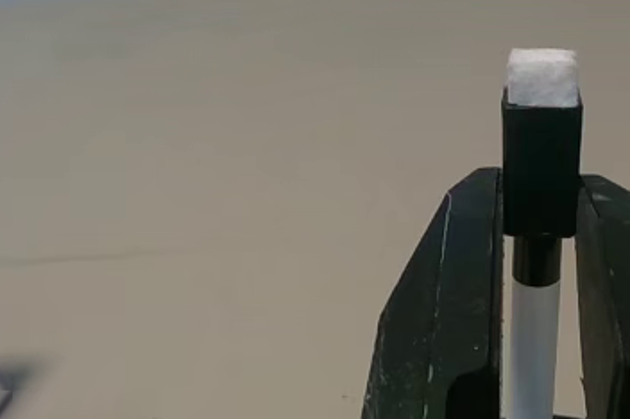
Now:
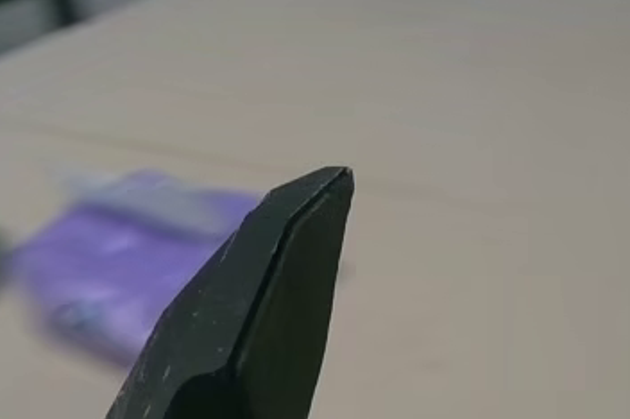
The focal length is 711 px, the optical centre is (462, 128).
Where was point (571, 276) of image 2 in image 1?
[293, 318]
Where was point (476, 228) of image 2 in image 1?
[190, 288]
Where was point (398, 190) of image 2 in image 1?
[100, 263]
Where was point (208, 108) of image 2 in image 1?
out of view
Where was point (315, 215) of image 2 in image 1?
on the gripper
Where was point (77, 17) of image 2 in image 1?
out of view
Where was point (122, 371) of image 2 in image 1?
out of view
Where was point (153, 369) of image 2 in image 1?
on the gripper
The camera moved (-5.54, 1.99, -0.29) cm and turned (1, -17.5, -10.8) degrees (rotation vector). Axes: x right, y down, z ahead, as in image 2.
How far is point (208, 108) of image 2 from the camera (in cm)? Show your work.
Same point in image 1: out of view, so can't triangulate
Depth by eye: about 66.5 cm
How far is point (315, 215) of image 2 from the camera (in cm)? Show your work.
Same point in image 1: it moves with the camera, so can't triangulate
Depth by eye: about 10.6 cm
